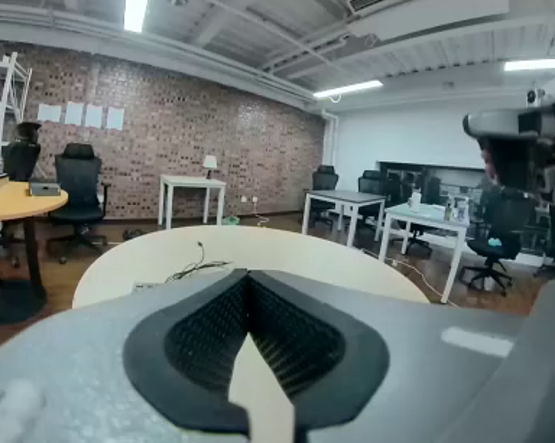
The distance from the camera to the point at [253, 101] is 3.445m.
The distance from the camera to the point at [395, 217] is 2.104m.
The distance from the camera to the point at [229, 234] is 1.027m.
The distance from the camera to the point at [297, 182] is 4.718m.
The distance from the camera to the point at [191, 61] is 2.379m.
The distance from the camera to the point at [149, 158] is 2.630m.
